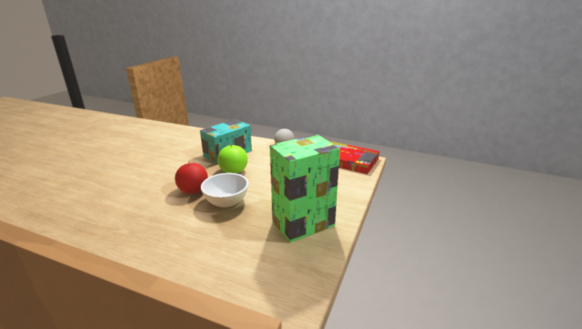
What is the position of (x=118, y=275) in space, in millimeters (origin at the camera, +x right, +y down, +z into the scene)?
(-150, 96, 301)

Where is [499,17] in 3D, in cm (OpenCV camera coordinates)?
(142.7, -100.8, 237.3)

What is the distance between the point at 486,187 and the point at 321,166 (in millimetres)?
2335

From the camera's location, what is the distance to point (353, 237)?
627mm

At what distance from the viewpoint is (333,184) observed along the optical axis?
23.95 inches

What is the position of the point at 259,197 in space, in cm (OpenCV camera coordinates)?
(-6.7, 7.2, 74.7)

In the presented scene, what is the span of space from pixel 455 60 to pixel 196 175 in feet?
8.152

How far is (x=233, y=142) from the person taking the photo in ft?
2.952

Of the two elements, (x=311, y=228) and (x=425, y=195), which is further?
(x=425, y=195)

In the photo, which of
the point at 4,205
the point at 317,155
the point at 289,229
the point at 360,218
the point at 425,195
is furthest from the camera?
the point at 425,195

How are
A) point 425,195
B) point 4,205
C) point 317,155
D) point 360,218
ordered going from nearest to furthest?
point 317,155 < point 360,218 < point 4,205 < point 425,195

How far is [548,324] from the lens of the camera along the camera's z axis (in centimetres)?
147.6

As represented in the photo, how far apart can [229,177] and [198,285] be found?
0.913ft

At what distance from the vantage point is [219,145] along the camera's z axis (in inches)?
34.28

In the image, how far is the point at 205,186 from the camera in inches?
28.67

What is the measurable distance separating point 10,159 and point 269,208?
74.1cm

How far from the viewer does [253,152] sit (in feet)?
3.121

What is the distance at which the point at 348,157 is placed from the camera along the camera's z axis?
2.830 feet

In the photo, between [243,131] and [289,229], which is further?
[243,131]

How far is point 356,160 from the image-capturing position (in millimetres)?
852

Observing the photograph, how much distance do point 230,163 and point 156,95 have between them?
188.2cm

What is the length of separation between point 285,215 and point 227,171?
26.1 cm
